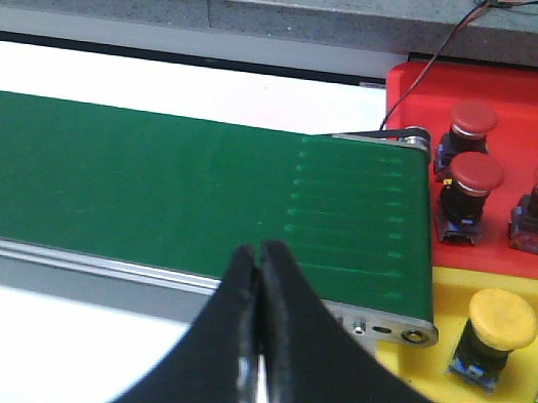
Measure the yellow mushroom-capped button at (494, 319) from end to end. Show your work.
Physical size ~ 3.6 cm
Edges: (470, 319), (535, 319)
Size in pixels = 535 - 470 = 65 px
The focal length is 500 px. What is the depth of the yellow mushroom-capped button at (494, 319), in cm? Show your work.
Distance = focal length * physical size / size in pixels = 500 * 3.6 / 65 = 27.7 cm
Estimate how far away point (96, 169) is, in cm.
39.7
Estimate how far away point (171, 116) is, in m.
0.438
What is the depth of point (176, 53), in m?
0.617
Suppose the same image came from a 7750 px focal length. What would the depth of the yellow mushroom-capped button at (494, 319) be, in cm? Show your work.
Distance = focal length * physical size / size in pixels = 7750 * 3.6 / 65 = 429.2 cm
